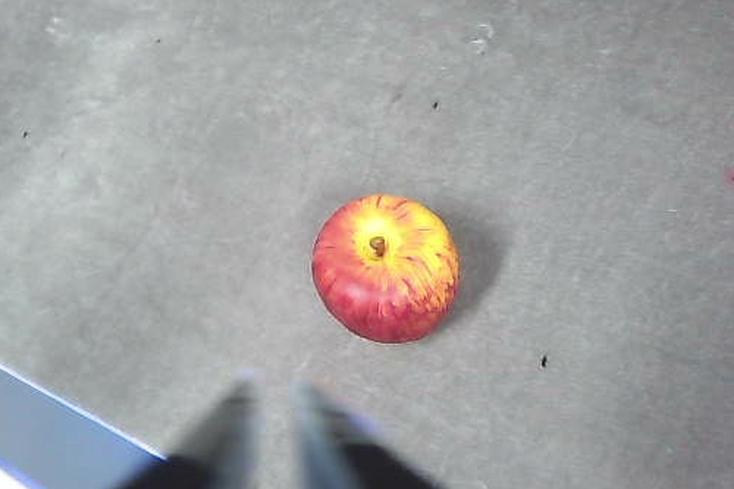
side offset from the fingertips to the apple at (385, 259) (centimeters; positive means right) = 5.1
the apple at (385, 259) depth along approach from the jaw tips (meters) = 0.172
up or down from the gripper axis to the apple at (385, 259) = down
